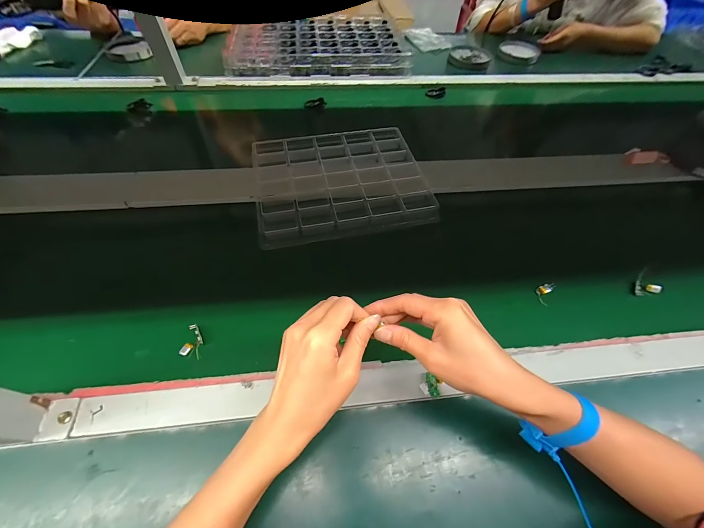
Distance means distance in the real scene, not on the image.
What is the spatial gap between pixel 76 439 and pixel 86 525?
0.081 meters

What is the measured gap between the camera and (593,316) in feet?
3.355

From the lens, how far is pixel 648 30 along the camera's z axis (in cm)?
85.9

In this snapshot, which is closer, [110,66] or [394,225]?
[394,225]

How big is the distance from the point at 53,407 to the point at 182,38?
0.901 metres

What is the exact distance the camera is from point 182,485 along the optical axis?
0.298m

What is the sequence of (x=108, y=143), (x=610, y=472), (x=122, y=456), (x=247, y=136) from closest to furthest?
1. (x=610, y=472)
2. (x=122, y=456)
3. (x=108, y=143)
4. (x=247, y=136)

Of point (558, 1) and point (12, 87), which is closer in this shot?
point (12, 87)

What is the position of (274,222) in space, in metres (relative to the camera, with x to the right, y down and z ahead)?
(-0.121, -0.065, 0.474)

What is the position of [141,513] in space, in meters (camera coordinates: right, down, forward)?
(-0.198, 0.235, 0.285)

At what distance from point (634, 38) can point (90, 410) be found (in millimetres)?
1468

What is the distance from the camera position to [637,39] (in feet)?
2.863

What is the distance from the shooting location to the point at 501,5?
0.909 m

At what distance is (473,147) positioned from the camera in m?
1.140

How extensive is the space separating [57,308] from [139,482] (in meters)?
0.564

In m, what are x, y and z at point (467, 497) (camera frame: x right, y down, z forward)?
(0.116, 0.233, 0.302)

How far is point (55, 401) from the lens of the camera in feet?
1.085

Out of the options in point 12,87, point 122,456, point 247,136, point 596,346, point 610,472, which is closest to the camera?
point 610,472

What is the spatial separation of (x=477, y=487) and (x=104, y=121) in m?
1.129

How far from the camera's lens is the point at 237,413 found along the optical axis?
335mm

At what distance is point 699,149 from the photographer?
0.747 metres

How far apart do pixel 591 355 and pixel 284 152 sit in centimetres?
56.6

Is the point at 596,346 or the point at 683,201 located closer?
the point at 596,346
